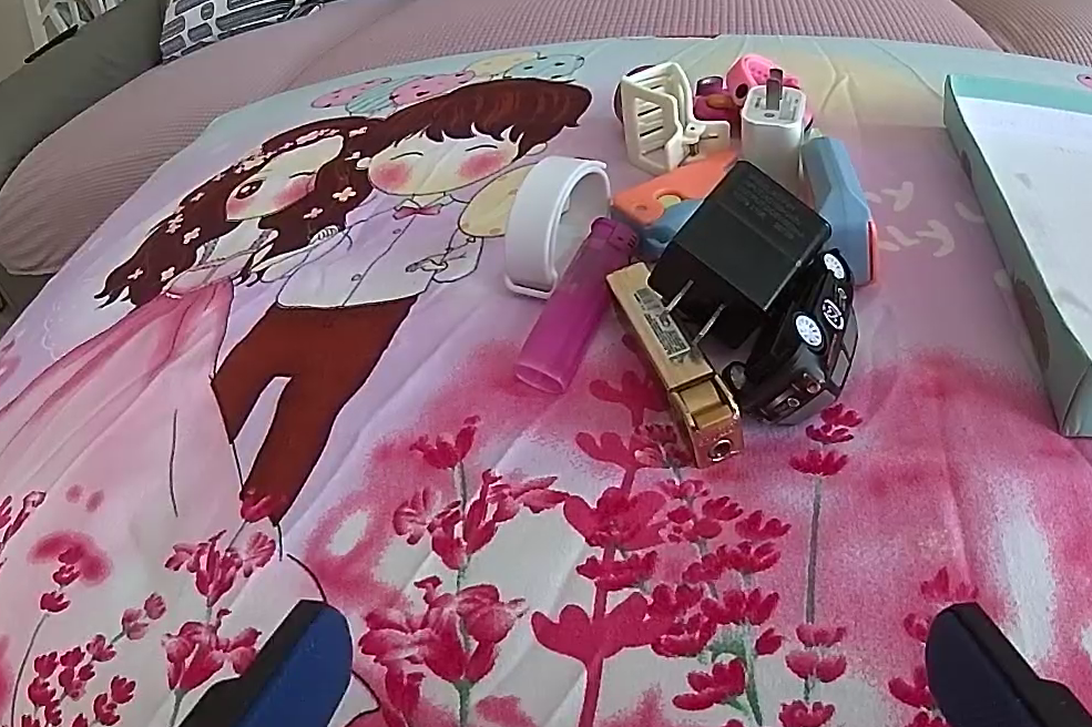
**Question:** the black plug adapter, width
Options: 6.3 cm | 3.8 cm | 10.6 cm
**Answer:** 3.8 cm

**Question:** Say which is nearer to the lens: the gold lighter located at (x=702, y=403) or the translucent purple lighter located at (x=560, y=338).
Options: the gold lighter | the translucent purple lighter
**Answer:** the gold lighter

**Question:** Find the distance between the black plug adapter and the camera.
Options: 21.0 cm | 9.7 cm
**Answer:** 21.0 cm

